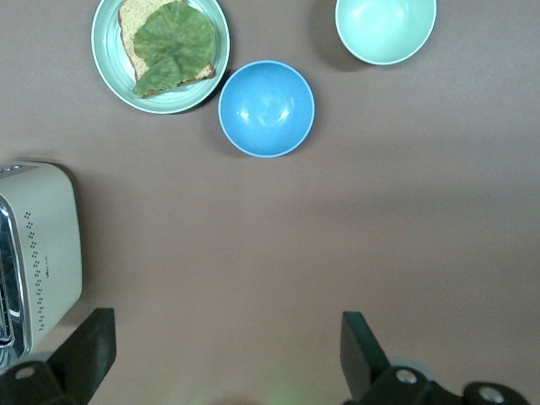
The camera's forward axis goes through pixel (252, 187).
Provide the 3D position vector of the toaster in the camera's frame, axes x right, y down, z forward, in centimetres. (-29.3, 5.1, 45.2)
